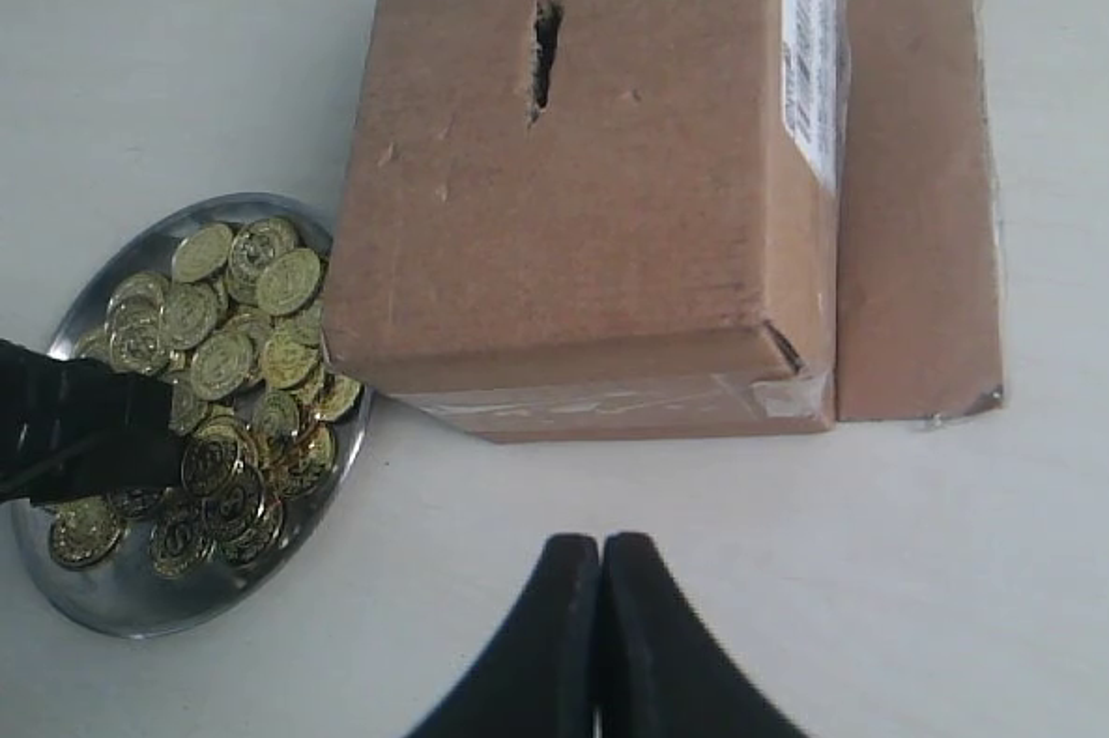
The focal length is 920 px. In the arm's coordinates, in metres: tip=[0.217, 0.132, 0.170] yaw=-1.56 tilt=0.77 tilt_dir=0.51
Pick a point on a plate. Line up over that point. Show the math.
Plate: at (118, 596)
Spot straight below the gripper: (841, 619)
Offset right in the picture: about -0.304 m
Offset up in the picture: about 0.006 m
Picture right, in the arm's axes = (cos(yaw), sin(yaw)) = (cos(-1.56), sin(-1.56)) = (0.011, -1.000)
Picture up, in the arm's axes = (-sin(yaw), cos(yaw)) = (1.000, 0.011)
Move = offset right * picture right + offset up * picture up = -0.304 * (0.011, -1.000) + 0.006 * (1.000, 0.011) = (0.003, 0.304) m
Goal = tip + move = (0.217, 0.132) + (0.003, 0.304) = (0.220, 0.436) m
Distance to move = sqrt(0.003^2 + 0.304^2) = 0.304 m
Already lined up (within 0.02 m)? 0.304 >= 0.02, so no
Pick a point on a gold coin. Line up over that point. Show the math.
Gold coin: at (201, 253)
Spot straight below the gripper: (841, 619)
Offset right in the picture: about -0.291 m
Offset up in the picture: about 0.167 m
Picture right, in the arm's axes = (cos(yaw), sin(yaw)) = (cos(-1.56), sin(-1.56)) = (0.011, -1.000)
Picture up, in the arm's axes = (-sin(yaw), cos(yaw)) = (1.000, 0.011)
Move = offset right * picture right + offset up * picture up = -0.291 * (0.011, -1.000) + 0.167 * (1.000, 0.011) = (0.164, 0.293) m
Goal = tip + move = (0.217, 0.132) + (0.164, 0.293) = (0.381, 0.425) m
Distance to move = sqrt(0.164^2 + 0.293^2) = 0.336 m
Already lined up (within 0.02 m)? 0.336 >= 0.02, so no
